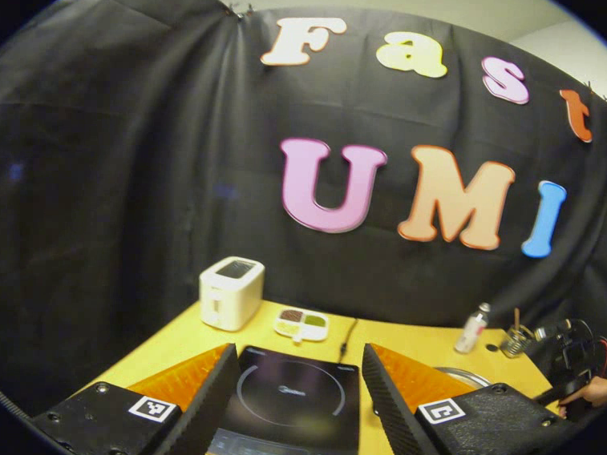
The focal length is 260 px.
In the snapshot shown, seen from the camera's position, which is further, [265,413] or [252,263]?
[252,263]

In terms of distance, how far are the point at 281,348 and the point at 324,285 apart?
29.2 centimetres

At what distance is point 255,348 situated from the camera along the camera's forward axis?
1.677ft

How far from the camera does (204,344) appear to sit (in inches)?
21.09

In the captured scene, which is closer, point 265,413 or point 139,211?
point 265,413

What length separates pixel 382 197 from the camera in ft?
2.310

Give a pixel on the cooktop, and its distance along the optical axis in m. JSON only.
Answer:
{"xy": [285, 409], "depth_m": 0.340}

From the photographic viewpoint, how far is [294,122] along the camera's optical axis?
2.460 ft

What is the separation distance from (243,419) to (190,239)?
709 mm

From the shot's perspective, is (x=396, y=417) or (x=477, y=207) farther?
(x=477, y=207)

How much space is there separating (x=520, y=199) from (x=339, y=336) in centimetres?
74.1

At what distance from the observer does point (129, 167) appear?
0.560 meters

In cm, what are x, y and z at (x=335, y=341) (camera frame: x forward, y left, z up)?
(64.8, -9.0, -36.3)

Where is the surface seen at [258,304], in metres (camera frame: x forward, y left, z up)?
(0.780, 0.144, -0.282)

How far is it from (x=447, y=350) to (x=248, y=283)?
649mm

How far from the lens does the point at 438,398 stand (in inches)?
2.84

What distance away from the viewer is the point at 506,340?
605mm

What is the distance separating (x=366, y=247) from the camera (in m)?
0.746
